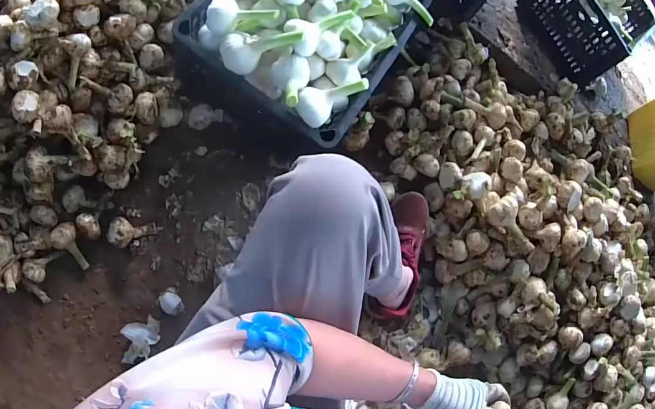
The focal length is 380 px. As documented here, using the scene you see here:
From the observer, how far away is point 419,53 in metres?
0.924

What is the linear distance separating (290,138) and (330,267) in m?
0.462

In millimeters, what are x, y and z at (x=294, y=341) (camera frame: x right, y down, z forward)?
(-23, 109, 291)

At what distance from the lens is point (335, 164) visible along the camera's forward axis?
35.8 centimetres

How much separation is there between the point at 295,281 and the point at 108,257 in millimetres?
492

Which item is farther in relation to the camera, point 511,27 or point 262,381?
point 511,27

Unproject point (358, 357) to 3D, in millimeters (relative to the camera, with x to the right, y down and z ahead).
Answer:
(35, 148, 353)

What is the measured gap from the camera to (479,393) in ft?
1.263

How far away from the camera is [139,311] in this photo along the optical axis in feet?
2.130

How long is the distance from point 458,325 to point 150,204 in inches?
27.57

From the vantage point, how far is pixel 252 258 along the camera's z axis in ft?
1.193

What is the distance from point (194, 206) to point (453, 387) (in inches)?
22.04

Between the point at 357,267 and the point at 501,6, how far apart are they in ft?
2.994

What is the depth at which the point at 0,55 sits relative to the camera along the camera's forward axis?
17.64 inches

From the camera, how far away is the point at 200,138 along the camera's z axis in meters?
0.729

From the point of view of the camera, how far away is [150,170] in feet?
2.297

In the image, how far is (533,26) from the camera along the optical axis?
0.899 metres

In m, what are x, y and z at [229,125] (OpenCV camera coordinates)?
(-0.195, -0.159, 0.741)

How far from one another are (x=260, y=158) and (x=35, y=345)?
62.4 cm
